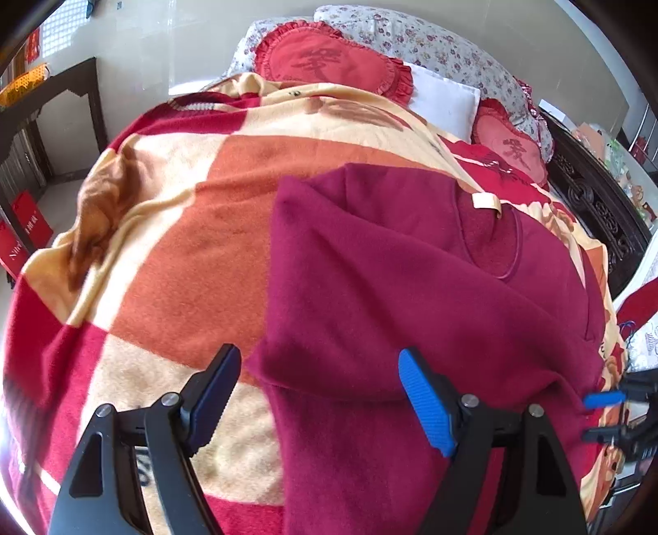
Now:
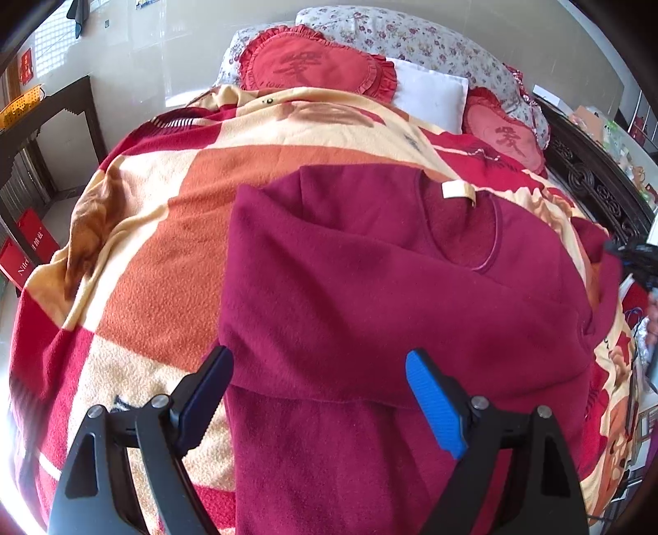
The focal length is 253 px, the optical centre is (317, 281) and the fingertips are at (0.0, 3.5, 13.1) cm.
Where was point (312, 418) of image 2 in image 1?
[367, 423]
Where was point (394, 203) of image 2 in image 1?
[434, 209]
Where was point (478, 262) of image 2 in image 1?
[502, 271]
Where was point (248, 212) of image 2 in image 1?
[292, 205]
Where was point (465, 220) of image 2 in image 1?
[492, 231]
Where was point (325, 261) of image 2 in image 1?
[372, 261]
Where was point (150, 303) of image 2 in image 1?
[180, 299]
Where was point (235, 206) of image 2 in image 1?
[278, 198]
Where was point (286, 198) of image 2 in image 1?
[331, 194]
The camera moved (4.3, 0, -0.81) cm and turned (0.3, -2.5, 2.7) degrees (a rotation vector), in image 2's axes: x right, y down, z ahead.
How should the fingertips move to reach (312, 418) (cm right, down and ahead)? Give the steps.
Same point in image 1: (367, 423)
Lens distortion: too large to triangulate
Depth ≈ 13.9 cm
Right of the camera ≈ -0.3 cm
Down from the camera ≈ 8.5 cm
Offset = (right, down, depth) - fingertips = (-0.3, 8.5, 13.9) - (0.0, 3.5, 13.1) = (-0.3, 5.0, 0.8) cm
Is that point where the fingertips would close? no
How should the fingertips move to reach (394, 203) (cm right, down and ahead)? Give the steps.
Same point in image 1: (434, 209)
Lens distortion: too large to triangulate
Depth ≈ 20.7 cm
Right of the camera ≈ 6.7 cm
Down from the camera ≈ -6.9 cm
Offset = (right, down, depth) - fingertips = (6.7, -6.9, 20.7) - (0.0, 3.5, 13.1) = (6.7, -10.4, 7.6) cm
Is that point where the fingertips would close? no
